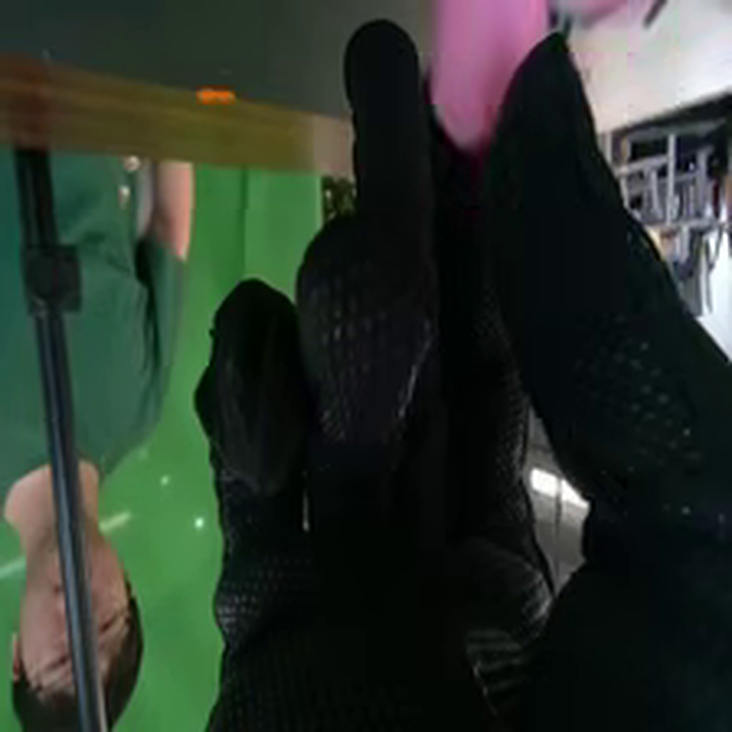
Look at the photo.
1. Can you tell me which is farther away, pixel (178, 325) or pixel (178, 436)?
pixel (178, 436)
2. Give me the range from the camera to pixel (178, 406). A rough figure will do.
1.01 metres
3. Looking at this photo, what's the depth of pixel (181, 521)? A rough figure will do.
1.03 metres
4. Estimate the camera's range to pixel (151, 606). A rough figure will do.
0.98 metres
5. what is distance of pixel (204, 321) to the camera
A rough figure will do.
1.06 metres
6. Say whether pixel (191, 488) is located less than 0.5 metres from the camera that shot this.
no
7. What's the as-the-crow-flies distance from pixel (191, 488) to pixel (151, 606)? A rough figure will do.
0.19 metres
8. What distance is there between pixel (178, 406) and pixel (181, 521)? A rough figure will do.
0.18 metres
